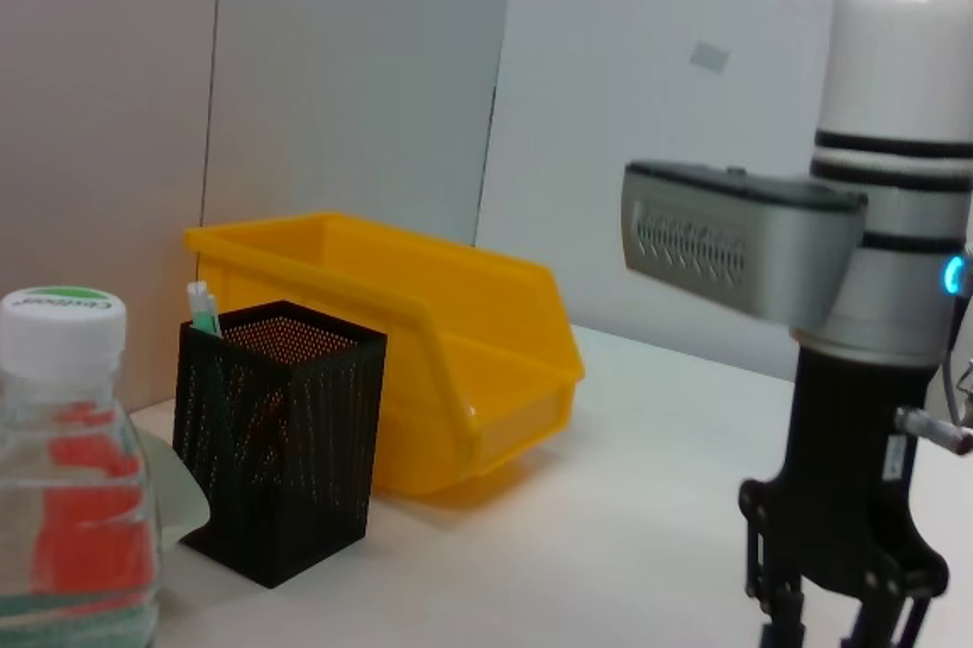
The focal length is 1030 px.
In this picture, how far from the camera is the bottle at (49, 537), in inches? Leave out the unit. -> 10.8
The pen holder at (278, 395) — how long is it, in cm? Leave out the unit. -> 14.1
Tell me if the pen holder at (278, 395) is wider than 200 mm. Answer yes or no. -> No.
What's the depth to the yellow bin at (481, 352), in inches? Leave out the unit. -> 26.6
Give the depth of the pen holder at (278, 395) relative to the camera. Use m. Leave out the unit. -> 0.456
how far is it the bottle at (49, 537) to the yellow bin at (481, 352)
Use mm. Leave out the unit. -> 423
